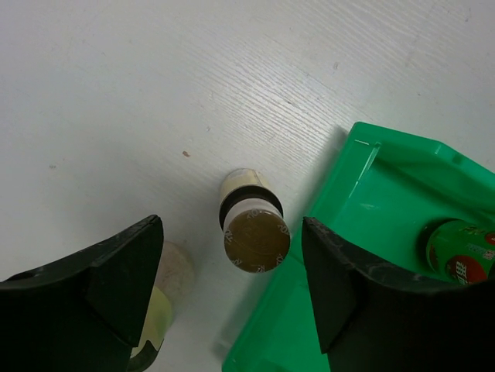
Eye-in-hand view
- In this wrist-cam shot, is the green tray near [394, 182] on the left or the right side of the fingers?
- Right
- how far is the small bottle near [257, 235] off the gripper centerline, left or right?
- 1.2 cm right
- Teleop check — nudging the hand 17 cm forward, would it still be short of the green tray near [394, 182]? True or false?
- False
